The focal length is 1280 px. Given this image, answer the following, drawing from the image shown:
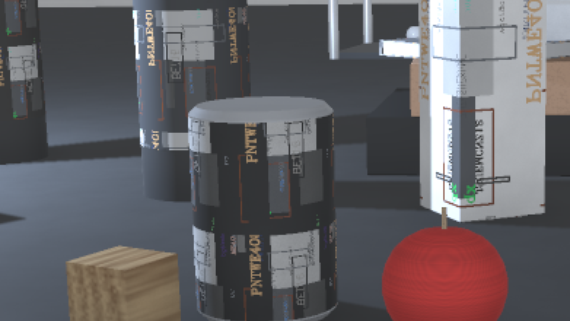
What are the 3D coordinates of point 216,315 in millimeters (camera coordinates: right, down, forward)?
(-35, 79, 649)

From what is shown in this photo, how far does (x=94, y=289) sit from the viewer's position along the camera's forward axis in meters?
0.63

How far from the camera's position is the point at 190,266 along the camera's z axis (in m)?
0.78

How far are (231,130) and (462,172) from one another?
0.955 feet

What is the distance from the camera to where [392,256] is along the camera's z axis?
1.982 ft

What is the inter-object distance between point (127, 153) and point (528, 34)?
1.600 ft

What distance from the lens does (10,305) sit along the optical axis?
70.5 cm

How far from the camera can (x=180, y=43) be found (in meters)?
0.97

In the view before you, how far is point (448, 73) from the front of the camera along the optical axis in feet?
2.89

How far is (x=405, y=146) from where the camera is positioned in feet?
3.51

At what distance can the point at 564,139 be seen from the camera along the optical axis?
104.3 cm

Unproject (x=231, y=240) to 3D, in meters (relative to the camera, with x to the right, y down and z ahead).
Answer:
(-0.027, 0.039, 0.636)

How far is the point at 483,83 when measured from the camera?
34.30 inches

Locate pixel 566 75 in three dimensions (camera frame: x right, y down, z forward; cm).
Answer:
(22.8, -6.9, 104.0)
